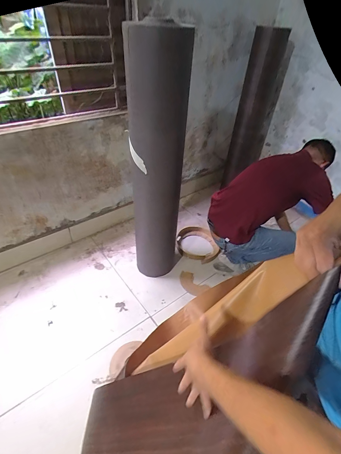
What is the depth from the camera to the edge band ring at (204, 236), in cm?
178.1
